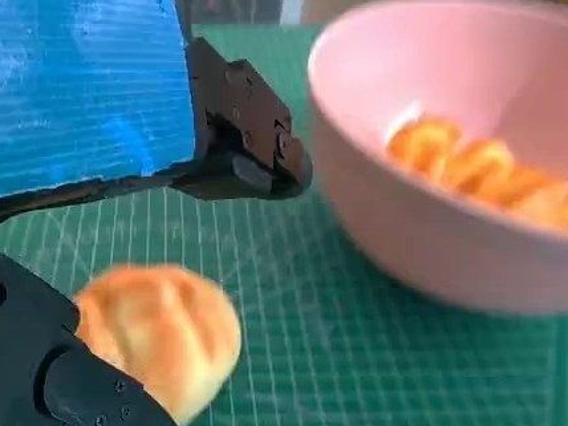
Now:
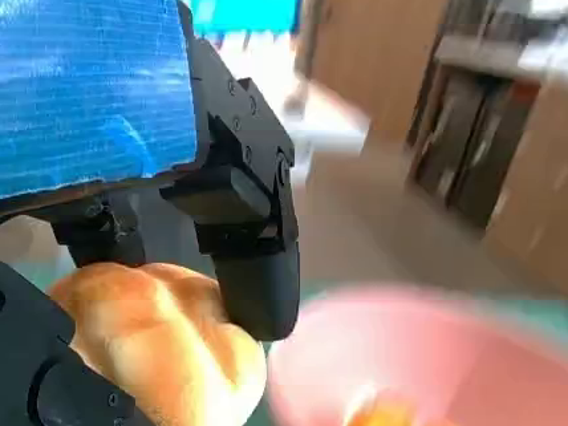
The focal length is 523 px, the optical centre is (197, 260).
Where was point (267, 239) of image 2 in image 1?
moved
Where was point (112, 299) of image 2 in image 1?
moved
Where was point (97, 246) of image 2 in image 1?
moved
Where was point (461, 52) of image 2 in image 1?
out of view
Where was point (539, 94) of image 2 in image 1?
out of view
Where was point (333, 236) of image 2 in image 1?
[359, 3]
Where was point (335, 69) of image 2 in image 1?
out of view
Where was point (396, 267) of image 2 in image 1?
hidden
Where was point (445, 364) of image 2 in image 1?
[497, 76]
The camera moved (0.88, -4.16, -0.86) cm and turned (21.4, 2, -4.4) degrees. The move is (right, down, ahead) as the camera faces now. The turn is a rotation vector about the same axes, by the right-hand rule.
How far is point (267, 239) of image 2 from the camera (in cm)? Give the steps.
In image 1: it moved, so can't triangulate
Depth by eye ~ 12.9 cm
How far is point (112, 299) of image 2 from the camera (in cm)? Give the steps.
In image 1: it moved, so can't triangulate
Depth by eye ~ 12.3 cm
